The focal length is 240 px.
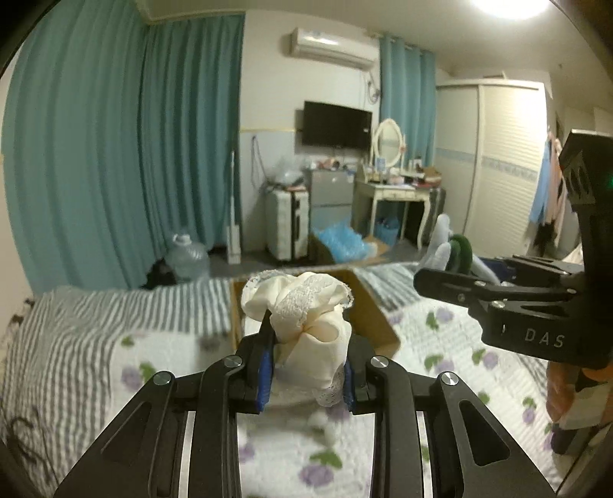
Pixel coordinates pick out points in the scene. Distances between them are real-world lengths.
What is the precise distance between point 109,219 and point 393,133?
8.396 ft

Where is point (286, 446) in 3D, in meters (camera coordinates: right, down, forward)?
(-0.024, 0.261, 0.250)

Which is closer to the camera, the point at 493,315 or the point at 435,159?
the point at 493,315

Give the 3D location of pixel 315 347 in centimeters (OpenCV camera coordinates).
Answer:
(0.4, 3.5, 8.9)

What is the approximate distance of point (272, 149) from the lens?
6.218 feet

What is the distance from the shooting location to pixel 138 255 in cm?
149.7

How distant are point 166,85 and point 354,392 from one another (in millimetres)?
2325

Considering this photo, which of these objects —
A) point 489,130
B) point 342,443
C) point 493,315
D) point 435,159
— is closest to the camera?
point 493,315

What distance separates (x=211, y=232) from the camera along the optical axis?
6.848ft

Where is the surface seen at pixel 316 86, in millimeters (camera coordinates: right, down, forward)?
(107, -1571, 1744)

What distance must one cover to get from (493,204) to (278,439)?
2.542 m

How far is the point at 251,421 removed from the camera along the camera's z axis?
275 millimetres

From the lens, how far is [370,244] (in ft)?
5.591

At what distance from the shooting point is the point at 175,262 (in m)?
1.395

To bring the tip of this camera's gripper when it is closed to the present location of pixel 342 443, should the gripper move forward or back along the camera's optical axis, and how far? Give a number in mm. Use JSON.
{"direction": "forward", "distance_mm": 122}

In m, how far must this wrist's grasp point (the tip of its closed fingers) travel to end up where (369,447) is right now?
0.272

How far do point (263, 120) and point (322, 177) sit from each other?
737 millimetres

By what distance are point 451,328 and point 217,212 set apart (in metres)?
2.040

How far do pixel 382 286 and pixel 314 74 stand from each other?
208.7 cm

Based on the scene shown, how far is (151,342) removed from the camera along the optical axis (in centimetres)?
32.2

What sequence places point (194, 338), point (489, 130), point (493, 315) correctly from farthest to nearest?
1. point (489, 130)
2. point (194, 338)
3. point (493, 315)

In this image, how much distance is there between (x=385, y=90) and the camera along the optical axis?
1.876 meters

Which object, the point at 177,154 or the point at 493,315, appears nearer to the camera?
the point at 493,315

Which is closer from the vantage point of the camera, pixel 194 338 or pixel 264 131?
pixel 194 338

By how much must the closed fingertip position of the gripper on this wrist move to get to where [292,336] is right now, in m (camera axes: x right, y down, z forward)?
(-0.005, -0.002, -0.035)

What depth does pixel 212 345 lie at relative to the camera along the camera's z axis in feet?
1.174

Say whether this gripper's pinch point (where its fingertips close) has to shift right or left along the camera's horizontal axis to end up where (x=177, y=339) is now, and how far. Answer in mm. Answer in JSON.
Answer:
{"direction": "left", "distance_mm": 215}
